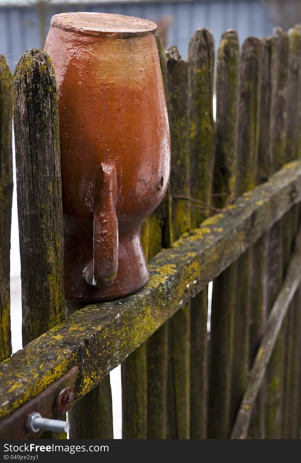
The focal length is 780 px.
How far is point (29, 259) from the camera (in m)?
0.705
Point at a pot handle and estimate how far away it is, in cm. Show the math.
Position in the image: (104, 229)
Edges: (102, 287), (107, 164)
Size in pixels = √((107 − 102)² + (287 − 164)²) = 123 px
Real size ≈ 11.1 cm
Depth = focal length × real size ÷ size in pixels = 780 × 11.1 ÷ 123 = 70.4 cm
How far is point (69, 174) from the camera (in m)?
0.712
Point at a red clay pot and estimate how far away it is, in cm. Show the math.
Position in the image: (107, 147)
Edges: (107, 15), (107, 298)
Size in pixels = 298 − 15 = 283 px
Real size ≈ 25.6 cm
Depth = focal length × real size ÷ size in pixels = 780 × 25.6 ÷ 283 = 70.6 cm
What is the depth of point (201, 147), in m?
1.026
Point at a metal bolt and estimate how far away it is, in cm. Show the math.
Position in the image: (44, 424)
Edges: (25, 421), (68, 427)
Size in pixels = √((68 − 25)² + (427 − 421)²) = 43 px
Real size ≈ 3.6 cm
Depth = focal length × real size ÷ size in pixels = 780 × 3.6 ÷ 43 = 65.3 cm
